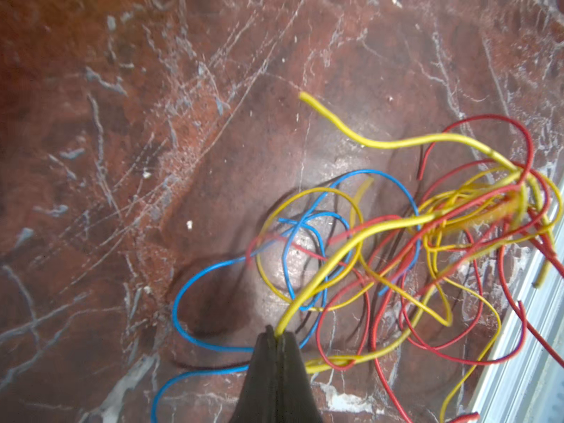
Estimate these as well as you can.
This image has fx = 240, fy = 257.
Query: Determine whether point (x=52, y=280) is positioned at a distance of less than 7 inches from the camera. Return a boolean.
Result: True
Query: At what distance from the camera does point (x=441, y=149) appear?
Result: 15.1 centimetres.
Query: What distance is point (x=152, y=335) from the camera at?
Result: 10.2 centimetres.
